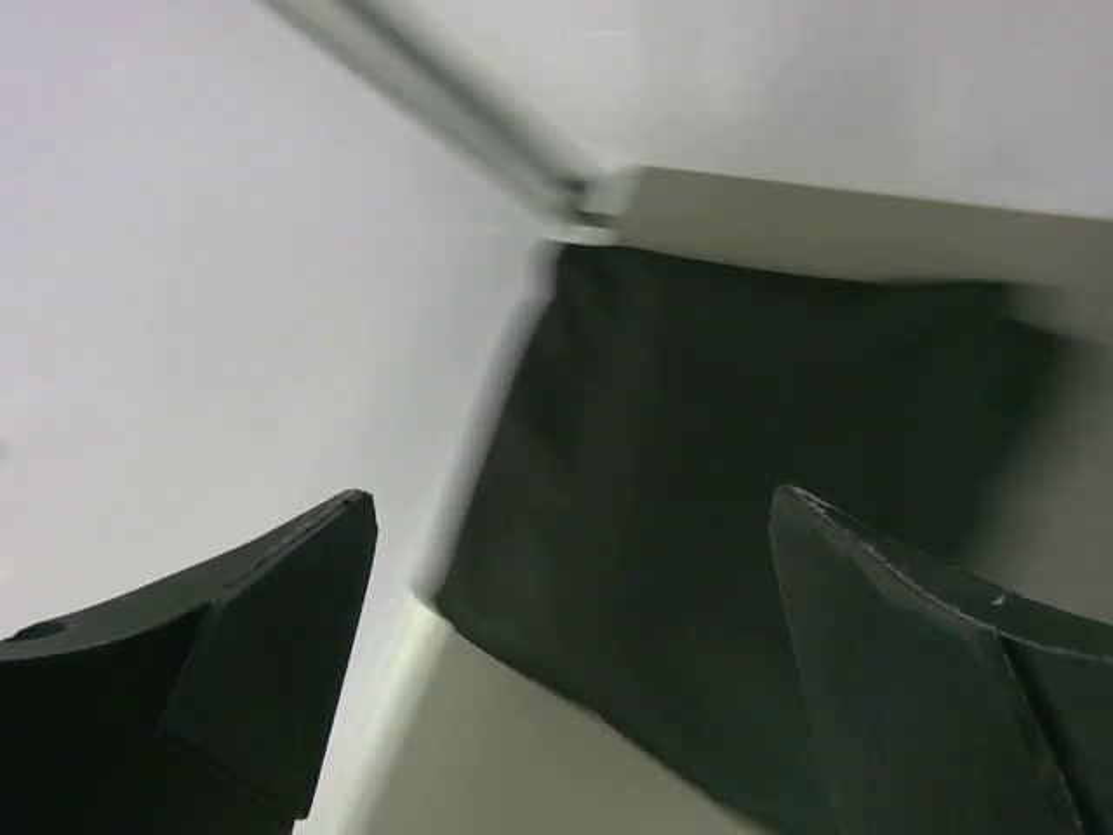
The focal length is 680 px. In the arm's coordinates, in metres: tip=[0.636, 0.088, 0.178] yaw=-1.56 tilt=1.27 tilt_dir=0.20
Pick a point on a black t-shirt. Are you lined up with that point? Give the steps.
Black t-shirt: at (748, 522)
Spot straight below the gripper: (761, 573)
Gap right in the picture ~ -0.003 m
Gap up in the picture ~ 0.019 m
Picture right, in the arm's axes = (cos(yaw), sin(yaw)) = (cos(-1.56), sin(-1.56)) = (0.011, -1.000)
Picture up, in the arm's axes = (-sin(yaw), cos(yaw)) = (1.000, 0.011)
Move = gap right * picture right + gap up * picture up = -0.003 * (0.011, -1.000) + 0.019 * (1.000, 0.011) = (0.019, 0.003) m
New position = tip + move = (0.636, 0.088) + (0.019, 0.003) = (0.655, 0.091) m
Length of the move = sqrt(0.019**2 + 0.003**2) = 0.019 m
Lined up (within 0.02 m)? 0.019 < 0.02, so yes
